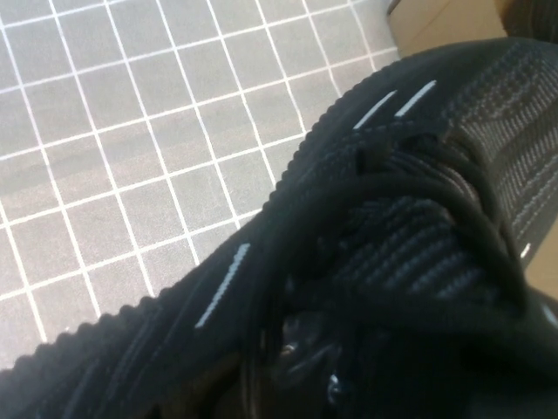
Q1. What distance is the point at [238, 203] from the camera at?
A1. 16.1 inches

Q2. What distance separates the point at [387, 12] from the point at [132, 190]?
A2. 10.3 inches

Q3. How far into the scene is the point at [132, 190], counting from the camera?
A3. 15.5 inches

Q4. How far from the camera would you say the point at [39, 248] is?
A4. 14.8 inches

